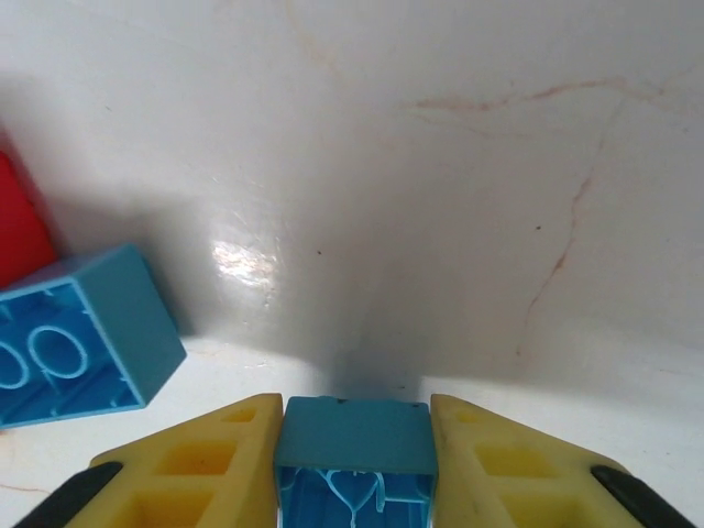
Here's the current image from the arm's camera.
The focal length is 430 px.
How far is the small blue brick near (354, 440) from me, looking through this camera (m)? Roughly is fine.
Looks like 0.09 meters.
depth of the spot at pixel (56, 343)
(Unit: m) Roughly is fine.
About 0.09 meters.
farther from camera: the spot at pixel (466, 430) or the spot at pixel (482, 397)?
My answer is the spot at pixel (482, 397).
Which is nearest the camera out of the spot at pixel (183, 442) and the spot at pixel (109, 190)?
The spot at pixel (183, 442) is closer to the camera.
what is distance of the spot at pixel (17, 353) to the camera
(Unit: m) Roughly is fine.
0.09 meters or so.
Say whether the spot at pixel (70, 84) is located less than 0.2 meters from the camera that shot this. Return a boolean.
true
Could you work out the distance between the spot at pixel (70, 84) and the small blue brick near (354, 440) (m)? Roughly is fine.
approx 0.10 meters
